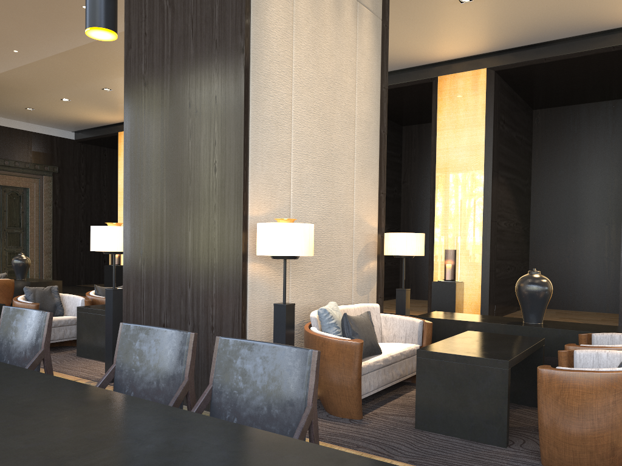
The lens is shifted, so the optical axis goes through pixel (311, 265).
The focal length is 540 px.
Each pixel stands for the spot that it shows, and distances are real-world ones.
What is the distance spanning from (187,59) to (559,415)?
331 cm

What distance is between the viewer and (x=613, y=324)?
8761 mm

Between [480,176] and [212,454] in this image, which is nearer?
[212,454]

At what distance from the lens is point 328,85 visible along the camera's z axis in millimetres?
4444

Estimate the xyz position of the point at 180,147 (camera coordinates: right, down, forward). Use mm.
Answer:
(-952, -856, 3909)

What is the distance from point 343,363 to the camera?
141 inches

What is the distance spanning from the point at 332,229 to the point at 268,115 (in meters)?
1.17

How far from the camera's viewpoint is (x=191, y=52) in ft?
12.6

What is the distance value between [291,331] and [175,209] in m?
1.28

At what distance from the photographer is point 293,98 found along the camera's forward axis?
4.06 m

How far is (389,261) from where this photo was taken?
12.5 m

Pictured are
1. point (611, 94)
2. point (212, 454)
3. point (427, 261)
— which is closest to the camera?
point (212, 454)

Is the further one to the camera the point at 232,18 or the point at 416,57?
the point at 416,57

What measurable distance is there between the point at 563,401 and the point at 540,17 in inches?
255

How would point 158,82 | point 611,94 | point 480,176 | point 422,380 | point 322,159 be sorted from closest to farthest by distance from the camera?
point 422,380, point 158,82, point 322,159, point 480,176, point 611,94

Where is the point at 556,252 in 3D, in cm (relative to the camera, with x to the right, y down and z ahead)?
(500, -26, 1098)

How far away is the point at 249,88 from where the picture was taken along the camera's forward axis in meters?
3.64

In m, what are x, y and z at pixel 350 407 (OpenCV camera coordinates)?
(0.26, 0.96, 3.63)

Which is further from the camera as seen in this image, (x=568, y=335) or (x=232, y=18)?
(x=568, y=335)

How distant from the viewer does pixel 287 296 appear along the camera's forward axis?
160 inches

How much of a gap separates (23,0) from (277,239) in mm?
5659

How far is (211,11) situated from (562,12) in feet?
18.4

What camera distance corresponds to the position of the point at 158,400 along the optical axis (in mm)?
2152
